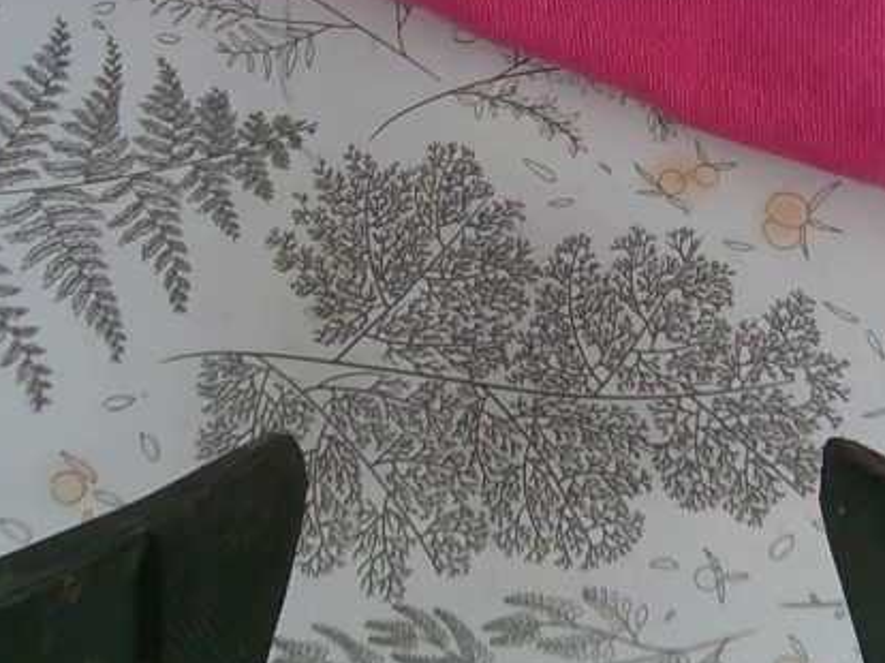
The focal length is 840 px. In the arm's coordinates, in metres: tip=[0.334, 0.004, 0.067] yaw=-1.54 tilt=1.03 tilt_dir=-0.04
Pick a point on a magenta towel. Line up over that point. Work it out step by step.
Magenta towel: at (847, 5)
Where the gripper would land: (535, 460)
Error right in the image ≈ 0.068 m
Error up in the image ≈ 0.103 m
Image right, in the arm's axes = (cos(yaw), sin(yaw)) = (cos(-1.54), sin(-1.54)) = (0.031, -1.000)
Image up, in the arm's axes = (-sin(yaw), cos(yaw)) = (1.000, 0.031)
Move = error right × image right + error up × image up = 0.068 × (0.031, -1.000) + 0.103 × (1.000, 0.031) = (0.105, -0.065) m
Target = tip + move = (0.334, 0.004) + (0.105, -0.065) = (0.439, -0.061) m
Distance to move = √(0.105² + (-0.065)²) = 0.123 m
Lined up before the move (within 0.02 m)? 0.123 ≥ 0.02, so no
